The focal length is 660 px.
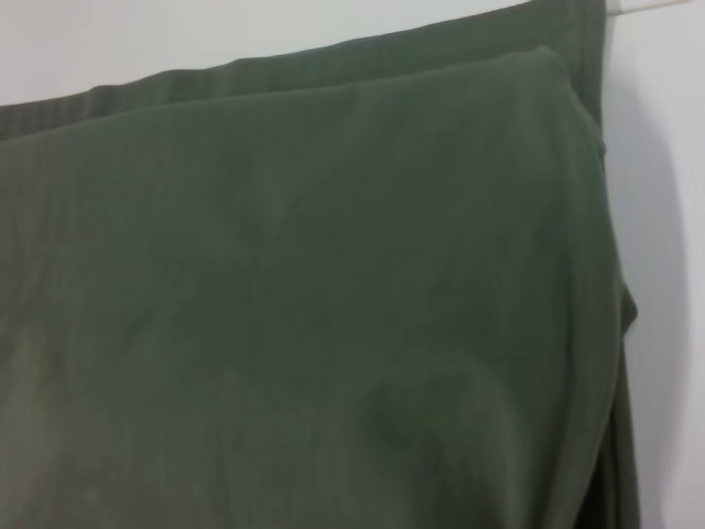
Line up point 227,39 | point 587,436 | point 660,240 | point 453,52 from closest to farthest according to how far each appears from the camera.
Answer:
point 587,436 < point 660,240 < point 453,52 < point 227,39

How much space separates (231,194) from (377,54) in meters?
0.093

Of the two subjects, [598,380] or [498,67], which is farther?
[498,67]

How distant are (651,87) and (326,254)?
0.138 meters

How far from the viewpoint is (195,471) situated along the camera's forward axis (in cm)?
24.1

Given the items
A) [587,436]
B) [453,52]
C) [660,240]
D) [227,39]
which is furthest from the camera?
[227,39]

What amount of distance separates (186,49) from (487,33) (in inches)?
6.27

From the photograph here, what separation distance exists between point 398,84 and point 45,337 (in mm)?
188

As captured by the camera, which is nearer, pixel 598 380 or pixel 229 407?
pixel 598 380

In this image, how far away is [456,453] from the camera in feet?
0.694

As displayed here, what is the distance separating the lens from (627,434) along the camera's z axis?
202mm

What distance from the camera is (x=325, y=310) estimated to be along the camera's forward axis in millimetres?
251

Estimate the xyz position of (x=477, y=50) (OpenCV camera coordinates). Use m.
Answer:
(0.051, -0.093, 0.288)

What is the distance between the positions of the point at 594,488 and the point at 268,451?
0.352ft

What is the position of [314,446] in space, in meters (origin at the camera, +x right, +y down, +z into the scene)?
(-0.015, 0.062, 0.229)

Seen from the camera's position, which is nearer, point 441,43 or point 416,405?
point 416,405

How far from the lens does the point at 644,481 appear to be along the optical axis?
0.643 ft

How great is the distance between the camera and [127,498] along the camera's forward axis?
0.804ft

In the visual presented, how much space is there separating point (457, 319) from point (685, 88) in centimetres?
12.2

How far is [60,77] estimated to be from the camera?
378 mm

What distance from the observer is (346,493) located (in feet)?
0.718

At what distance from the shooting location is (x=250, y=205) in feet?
0.936

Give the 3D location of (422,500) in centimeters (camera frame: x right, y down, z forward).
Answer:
(2.0, 7.3, 21.0)
